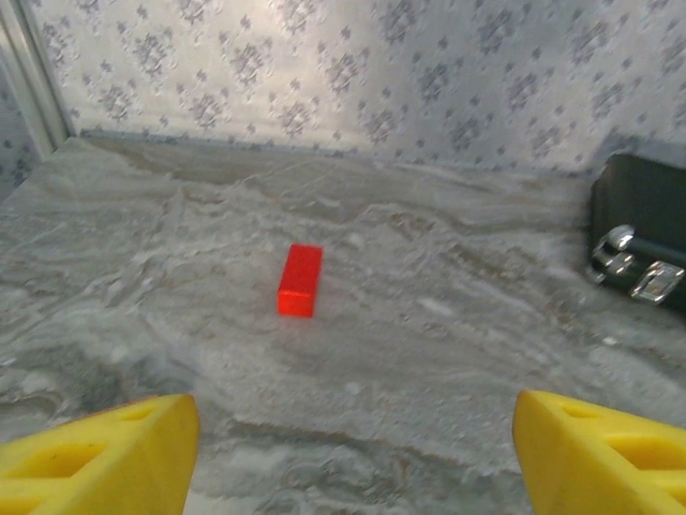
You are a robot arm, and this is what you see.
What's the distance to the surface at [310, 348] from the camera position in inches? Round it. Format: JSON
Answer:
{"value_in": 13}
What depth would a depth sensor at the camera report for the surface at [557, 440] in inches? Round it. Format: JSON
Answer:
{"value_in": 3}
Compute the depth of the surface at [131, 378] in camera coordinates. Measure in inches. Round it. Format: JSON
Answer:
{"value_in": 12}
